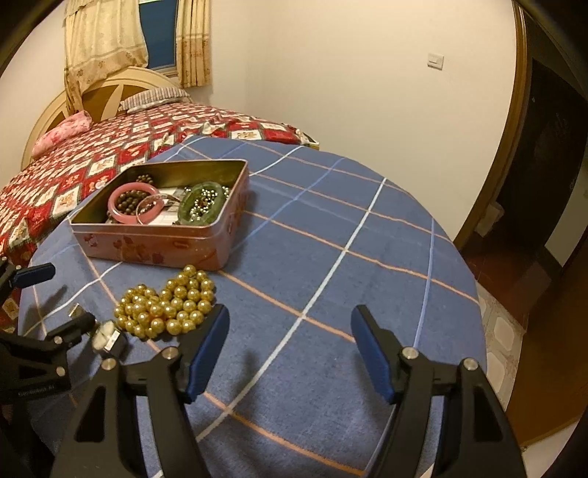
Prompt: What's the as-the-crow-flies distance from the surface at (235,144) to the blue checked cloth at (331,228)? (in centimetres) Digits only.
Response: 29.4

Prompt: Which is nearer to the camera, would you say: the blue checked cloth at (331,228) or the surface at (397,363)?
Response: surface at (397,363)

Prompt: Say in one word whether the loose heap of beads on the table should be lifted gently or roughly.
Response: Gently

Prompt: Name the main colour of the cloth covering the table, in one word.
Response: Blue

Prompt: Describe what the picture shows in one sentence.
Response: Robot grippers reach over a table with a checked cloth, on which sit a bunch of shiny beads and an open box of bangles and beads, with a bed and a doorway in the background.

Prompt: Distance from camera: which is greater, the surface at (335,270) or the surface at (364,145)?
Response: surface at (364,145)

